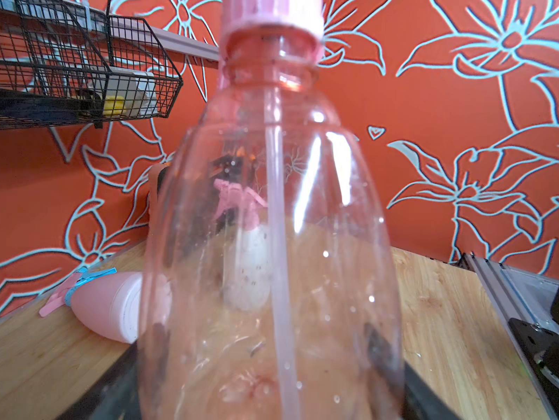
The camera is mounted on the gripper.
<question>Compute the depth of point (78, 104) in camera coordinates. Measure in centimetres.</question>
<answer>25.7 cm from the camera.</answer>
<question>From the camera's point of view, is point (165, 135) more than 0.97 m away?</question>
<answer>no</answer>
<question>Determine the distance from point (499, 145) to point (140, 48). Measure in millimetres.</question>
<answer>approx 765 mm</answer>
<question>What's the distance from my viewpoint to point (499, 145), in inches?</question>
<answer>It's roughly 21.1 in from the lens.</answer>
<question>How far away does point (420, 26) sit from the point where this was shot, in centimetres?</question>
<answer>51.3 cm, roughly.</answer>
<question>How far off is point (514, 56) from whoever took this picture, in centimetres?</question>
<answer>Its depth is about 47.7 cm.</answer>
